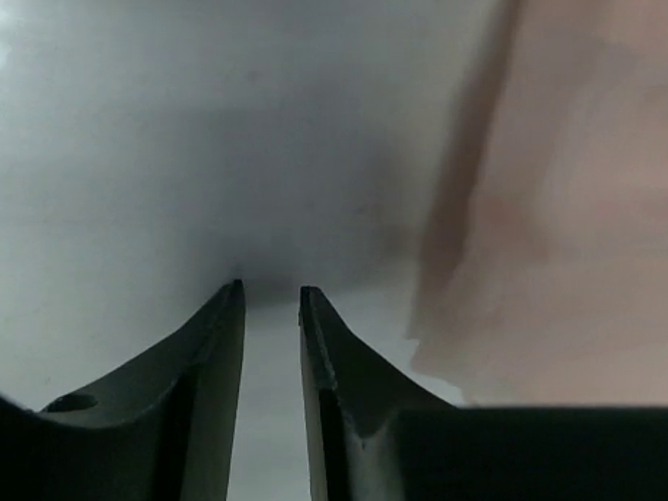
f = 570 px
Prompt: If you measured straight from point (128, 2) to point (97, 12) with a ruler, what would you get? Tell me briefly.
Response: The distance is about 0.6 cm.

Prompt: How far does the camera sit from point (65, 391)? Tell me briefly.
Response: Roughly 15.3 cm from the viewpoint.

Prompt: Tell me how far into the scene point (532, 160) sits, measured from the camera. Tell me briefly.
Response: Point (532, 160) sits about 15.2 cm away.

